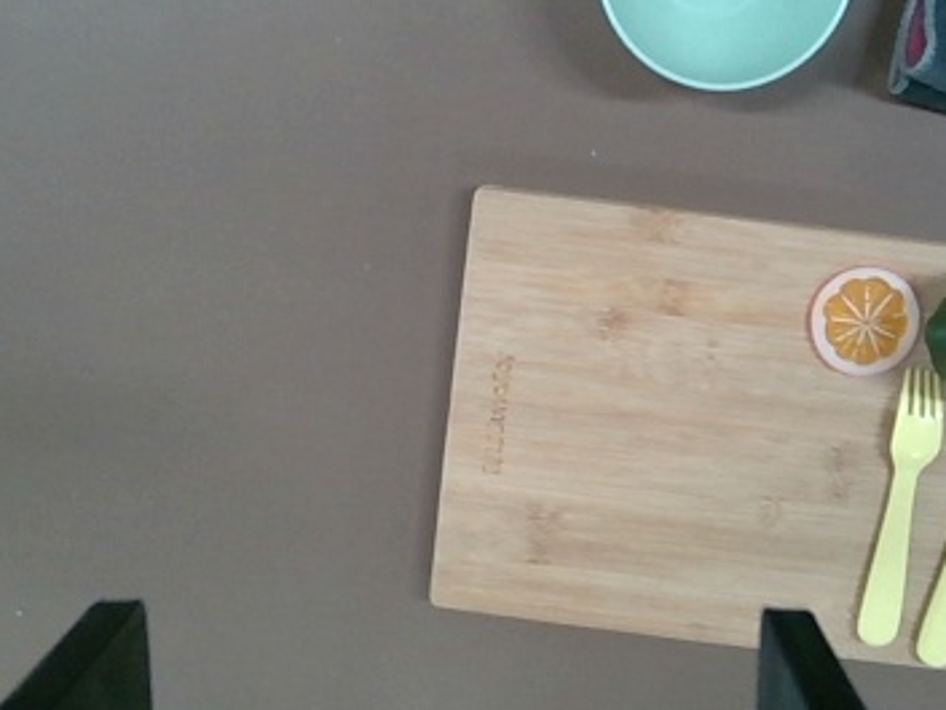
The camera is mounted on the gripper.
1. Would you say the orange slice is wider than 6 inches? Answer yes or no.
No.
2. which way would the orange slice have to go, left or right, to be in the middle of the frame horizontally?
left
